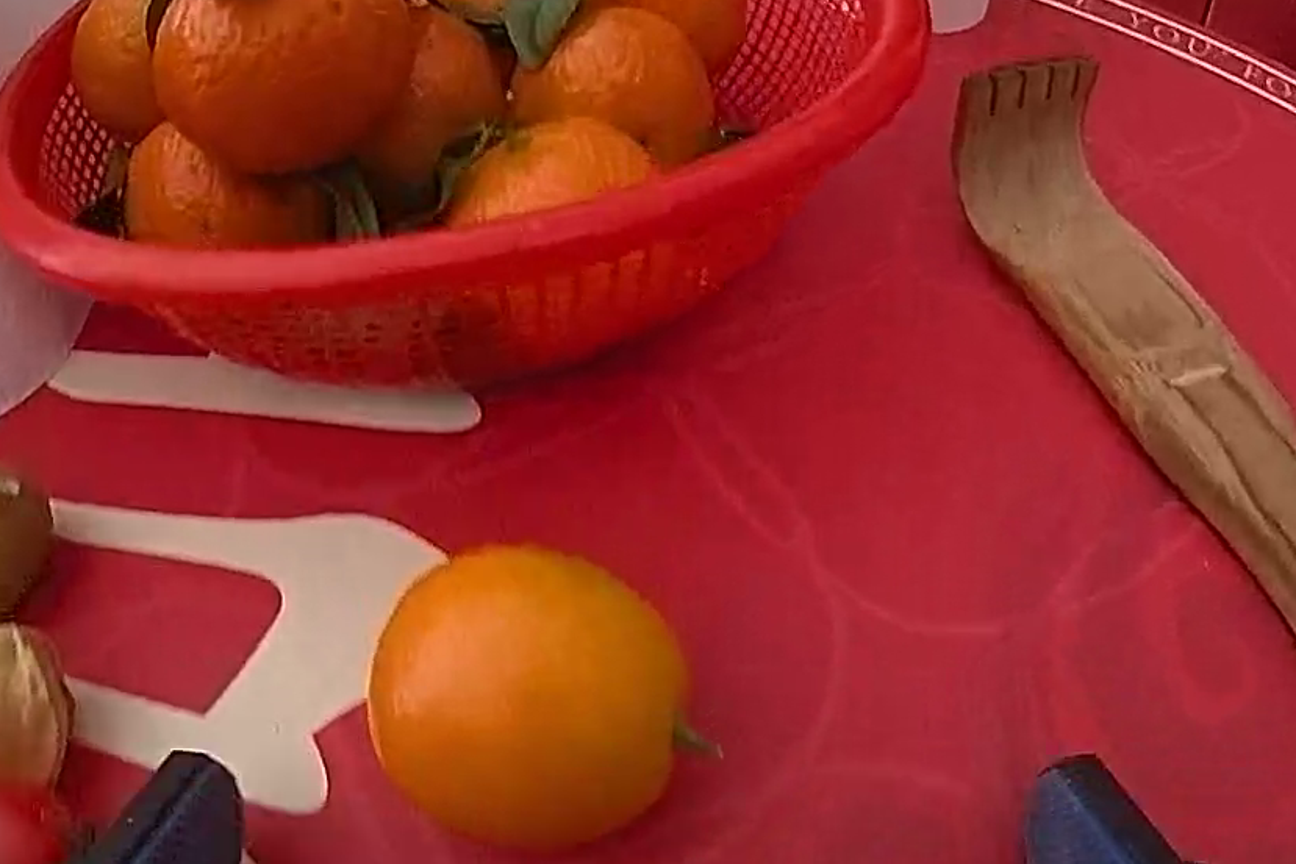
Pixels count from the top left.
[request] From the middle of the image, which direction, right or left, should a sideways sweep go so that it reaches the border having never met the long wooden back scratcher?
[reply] Left
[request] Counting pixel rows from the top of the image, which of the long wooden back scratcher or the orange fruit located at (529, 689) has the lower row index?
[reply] The long wooden back scratcher
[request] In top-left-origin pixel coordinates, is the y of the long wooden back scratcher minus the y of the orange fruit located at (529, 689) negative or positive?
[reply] Negative
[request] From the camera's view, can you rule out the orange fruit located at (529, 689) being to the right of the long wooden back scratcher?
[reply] Yes
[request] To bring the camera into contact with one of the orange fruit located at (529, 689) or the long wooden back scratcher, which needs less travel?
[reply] The orange fruit
